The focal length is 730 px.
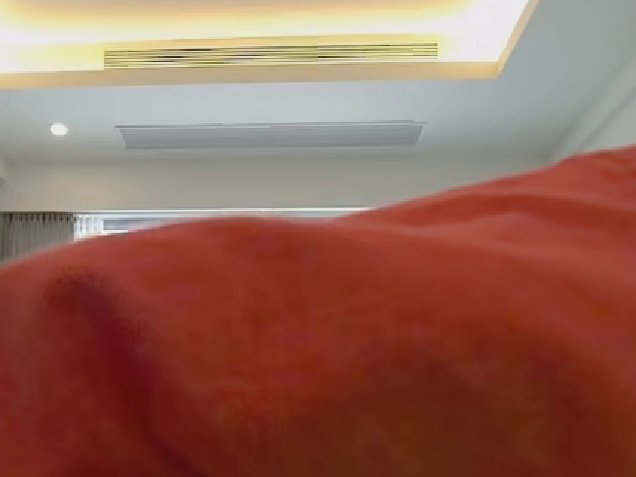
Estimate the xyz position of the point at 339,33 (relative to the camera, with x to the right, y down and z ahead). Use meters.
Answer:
(0.073, -0.757, 2.935)

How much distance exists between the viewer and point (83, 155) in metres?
3.61

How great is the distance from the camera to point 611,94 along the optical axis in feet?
10.17

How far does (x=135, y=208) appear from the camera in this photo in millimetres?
3543

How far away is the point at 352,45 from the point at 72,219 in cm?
157.4

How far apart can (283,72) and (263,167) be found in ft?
2.40

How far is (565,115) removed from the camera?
3330mm

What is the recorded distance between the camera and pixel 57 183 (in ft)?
11.73

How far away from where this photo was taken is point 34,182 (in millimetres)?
3576

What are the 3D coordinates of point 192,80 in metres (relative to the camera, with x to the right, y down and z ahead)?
(-0.494, -0.608, 2.958)

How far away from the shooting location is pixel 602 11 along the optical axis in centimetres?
268.5

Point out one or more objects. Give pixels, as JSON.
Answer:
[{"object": "red-and-white garment", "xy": [461, 436]}]

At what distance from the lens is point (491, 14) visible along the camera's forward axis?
2846 millimetres

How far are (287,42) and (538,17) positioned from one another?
2.911 feet
